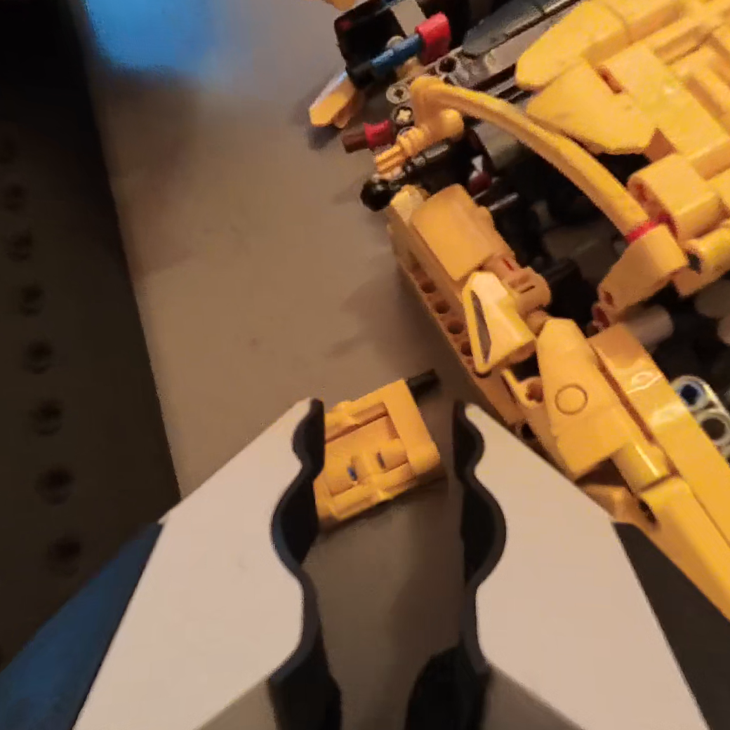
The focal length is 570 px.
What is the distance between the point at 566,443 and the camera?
4.23 inches

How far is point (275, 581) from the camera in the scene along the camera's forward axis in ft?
0.257

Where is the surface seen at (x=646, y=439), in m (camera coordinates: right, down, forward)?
(0.053, 0.015, 0.103)

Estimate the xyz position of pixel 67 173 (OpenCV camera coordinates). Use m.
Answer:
(-0.103, -0.062, 0.219)

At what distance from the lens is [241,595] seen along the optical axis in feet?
0.250

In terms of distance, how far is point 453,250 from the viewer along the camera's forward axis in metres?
0.140

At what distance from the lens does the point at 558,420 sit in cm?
10.9

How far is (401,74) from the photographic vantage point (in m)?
0.187

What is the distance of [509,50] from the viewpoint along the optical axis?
0.510ft

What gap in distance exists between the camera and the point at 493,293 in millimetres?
129

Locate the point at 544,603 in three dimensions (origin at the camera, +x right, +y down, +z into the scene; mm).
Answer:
(25, 34, 73)

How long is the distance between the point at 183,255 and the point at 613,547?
17.6 centimetres

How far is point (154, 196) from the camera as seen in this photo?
0.740 feet
